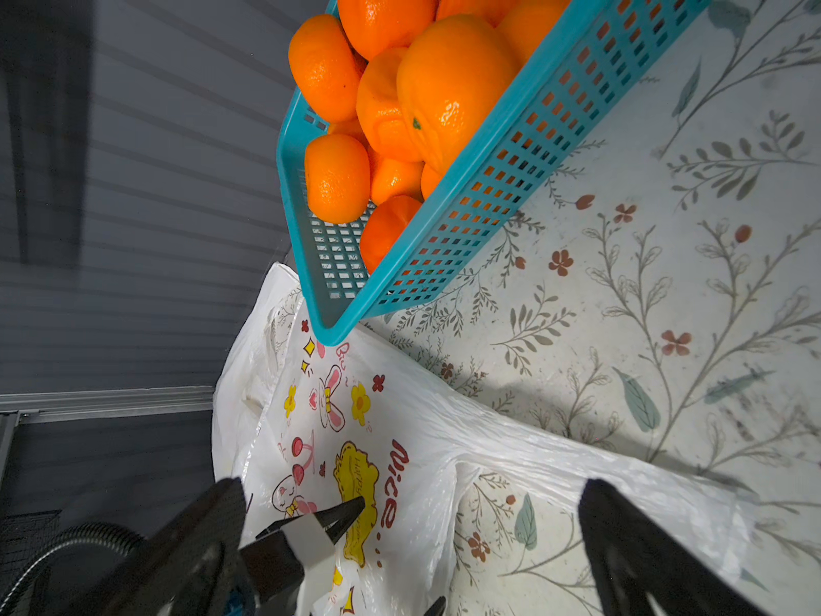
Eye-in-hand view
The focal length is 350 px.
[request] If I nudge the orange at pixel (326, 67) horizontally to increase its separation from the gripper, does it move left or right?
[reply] left
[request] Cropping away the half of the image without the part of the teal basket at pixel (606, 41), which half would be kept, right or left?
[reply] right
